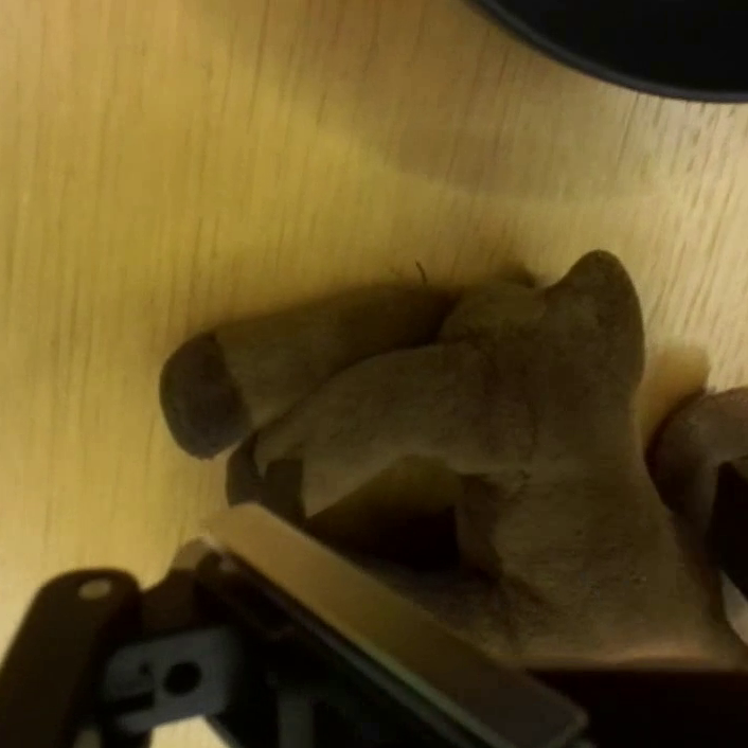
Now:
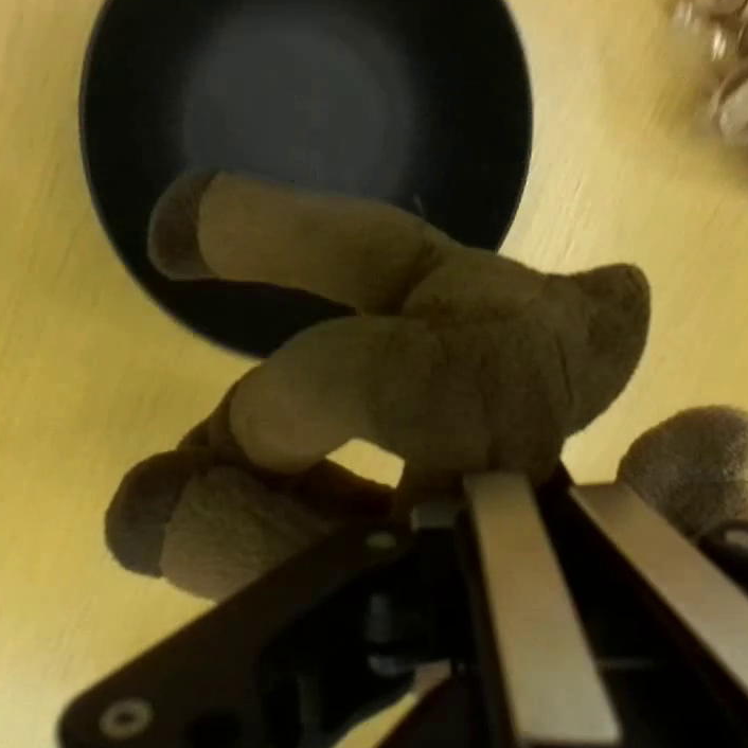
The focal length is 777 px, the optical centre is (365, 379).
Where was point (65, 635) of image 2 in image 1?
hidden
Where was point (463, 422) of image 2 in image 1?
moved
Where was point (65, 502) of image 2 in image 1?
hidden
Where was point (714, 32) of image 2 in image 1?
out of view
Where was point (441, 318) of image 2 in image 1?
moved
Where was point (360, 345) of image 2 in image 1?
moved
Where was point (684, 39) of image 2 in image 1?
out of view
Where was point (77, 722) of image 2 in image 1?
on the gripper
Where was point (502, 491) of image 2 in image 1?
on the gripper
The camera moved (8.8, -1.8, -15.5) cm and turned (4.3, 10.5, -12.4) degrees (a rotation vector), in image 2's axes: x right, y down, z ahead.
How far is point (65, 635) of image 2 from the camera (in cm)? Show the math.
Same point in image 1: hidden, so can't triangulate
Depth by eye: about 40.6 cm
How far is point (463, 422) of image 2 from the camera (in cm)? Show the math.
Same point in image 1: it moved, so can't triangulate
Depth by eye: about 13.4 cm
